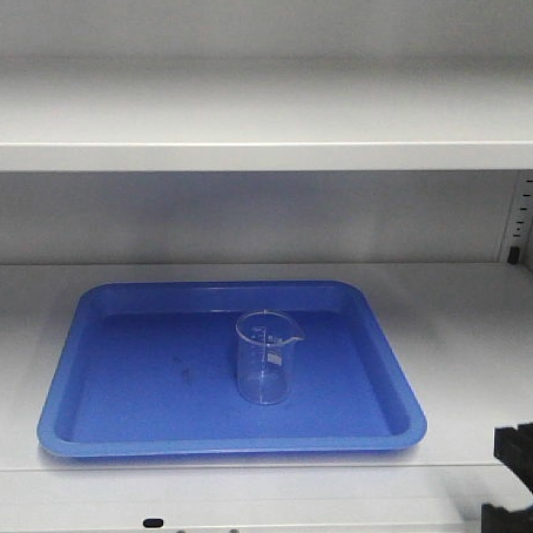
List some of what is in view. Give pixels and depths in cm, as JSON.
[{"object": "clear glass beaker", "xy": [262, 370], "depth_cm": 58.6}, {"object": "blue plastic tray", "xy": [140, 371], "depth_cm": 59.7}]
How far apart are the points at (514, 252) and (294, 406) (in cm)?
45.3
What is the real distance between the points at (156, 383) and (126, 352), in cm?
6.2
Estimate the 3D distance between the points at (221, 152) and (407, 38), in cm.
44.1
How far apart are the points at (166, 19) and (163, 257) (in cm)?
31.5
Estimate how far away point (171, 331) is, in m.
0.66
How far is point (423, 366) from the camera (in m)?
0.61
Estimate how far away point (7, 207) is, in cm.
78.1
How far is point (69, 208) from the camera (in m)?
0.78
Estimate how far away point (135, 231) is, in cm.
80.1
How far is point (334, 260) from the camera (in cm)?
81.6
